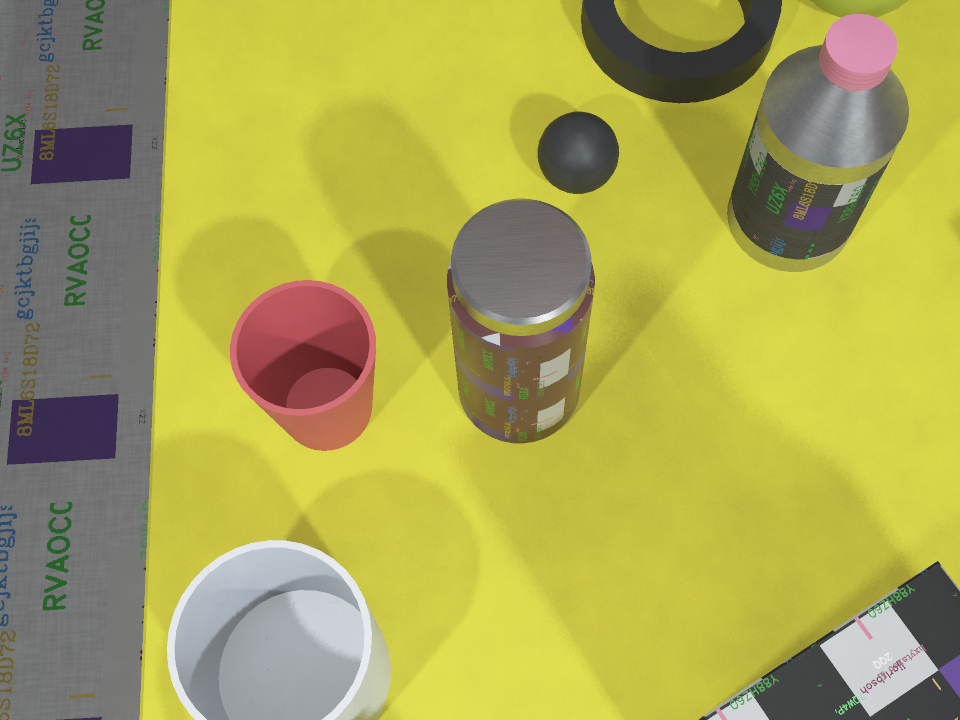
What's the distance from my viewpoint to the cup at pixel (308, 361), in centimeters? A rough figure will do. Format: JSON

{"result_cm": 65}

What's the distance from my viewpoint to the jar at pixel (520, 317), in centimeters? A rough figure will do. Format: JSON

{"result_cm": 51}

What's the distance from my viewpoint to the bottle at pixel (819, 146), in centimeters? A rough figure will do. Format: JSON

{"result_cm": 57}

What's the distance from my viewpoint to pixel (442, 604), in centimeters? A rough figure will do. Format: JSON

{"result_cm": 62}

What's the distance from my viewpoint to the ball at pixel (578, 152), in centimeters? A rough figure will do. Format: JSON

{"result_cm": 66}

